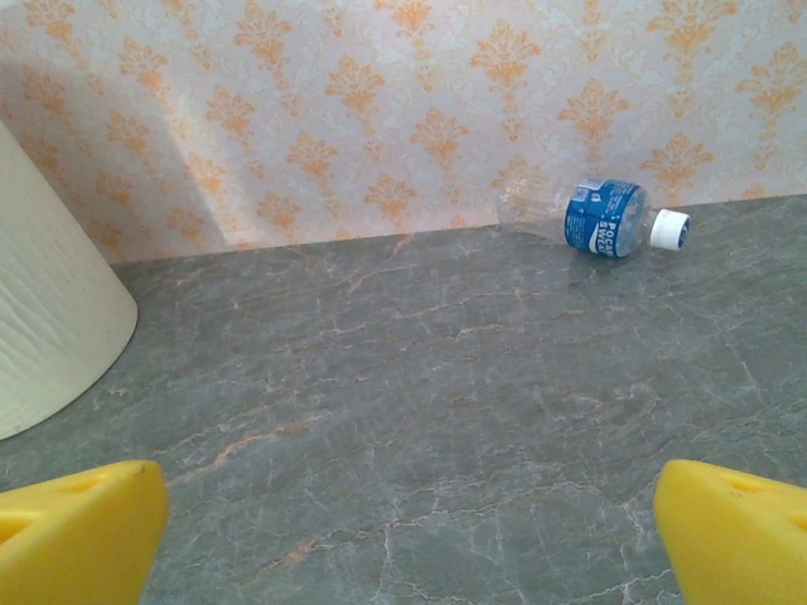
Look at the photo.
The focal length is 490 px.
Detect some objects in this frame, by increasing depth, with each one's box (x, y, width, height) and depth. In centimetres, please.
clear plastic bottle: [498, 175, 193, 83]; 39.6 cm
white cylindrical bin: [0, 124, 137, 315]; 47.2 cm

